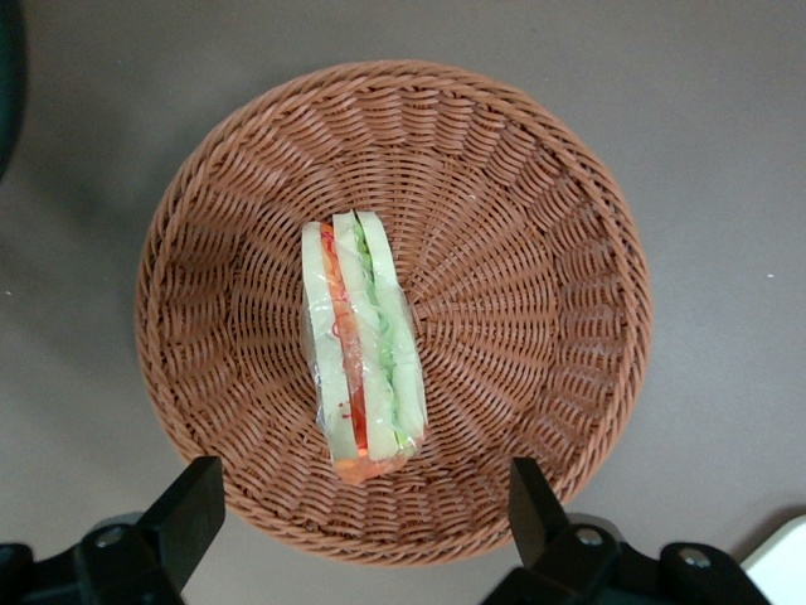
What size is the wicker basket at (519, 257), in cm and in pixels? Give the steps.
True size ≈ 28.8 cm
Edge pixels: (137, 313), (649, 313)
Size in the image = 649 - 137 = 512 px
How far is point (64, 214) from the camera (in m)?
0.32
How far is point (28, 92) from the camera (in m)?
0.31
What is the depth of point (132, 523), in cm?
11.2
